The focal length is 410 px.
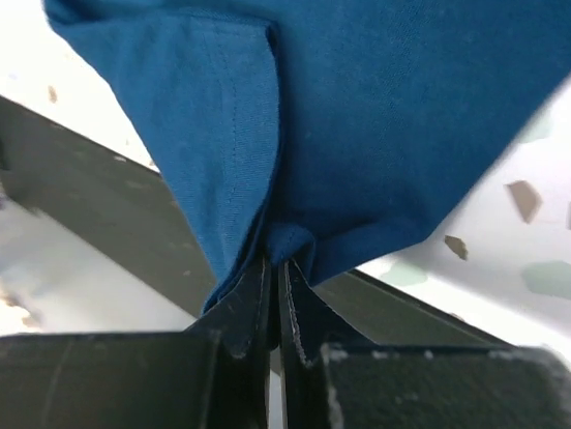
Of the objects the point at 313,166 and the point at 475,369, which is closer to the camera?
the point at 475,369

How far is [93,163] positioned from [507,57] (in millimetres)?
246

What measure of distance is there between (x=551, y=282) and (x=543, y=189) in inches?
1.27

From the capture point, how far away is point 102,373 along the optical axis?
31 mm

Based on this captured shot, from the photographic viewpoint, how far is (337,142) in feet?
0.469

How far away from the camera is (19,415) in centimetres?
2.9

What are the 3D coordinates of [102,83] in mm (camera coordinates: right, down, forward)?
(-97, -69, 213)

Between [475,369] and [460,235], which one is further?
[460,235]

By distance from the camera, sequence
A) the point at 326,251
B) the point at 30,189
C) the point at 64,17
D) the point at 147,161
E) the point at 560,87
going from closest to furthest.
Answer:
the point at 560,87, the point at 326,251, the point at 64,17, the point at 147,161, the point at 30,189

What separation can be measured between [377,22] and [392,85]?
1.8 cm

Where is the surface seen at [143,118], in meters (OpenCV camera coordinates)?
(-0.064, -0.043, 0.182)

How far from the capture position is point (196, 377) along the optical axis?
0.031 metres

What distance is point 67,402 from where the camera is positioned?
30 millimetres

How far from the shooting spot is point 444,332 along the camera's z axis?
161 millimetres

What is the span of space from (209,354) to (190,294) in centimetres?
25.4

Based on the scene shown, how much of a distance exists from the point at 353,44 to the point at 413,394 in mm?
113

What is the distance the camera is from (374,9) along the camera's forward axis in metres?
0.113

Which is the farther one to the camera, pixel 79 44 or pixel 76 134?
pixel 76 134

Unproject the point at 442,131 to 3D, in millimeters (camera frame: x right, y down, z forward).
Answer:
(46, -24, 120)

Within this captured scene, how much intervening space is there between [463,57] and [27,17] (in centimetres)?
23.7

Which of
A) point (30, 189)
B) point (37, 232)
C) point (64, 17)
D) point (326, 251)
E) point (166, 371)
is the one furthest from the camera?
point (37, 232)

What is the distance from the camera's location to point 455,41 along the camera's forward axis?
106 millimetres

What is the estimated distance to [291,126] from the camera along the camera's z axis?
151 mm
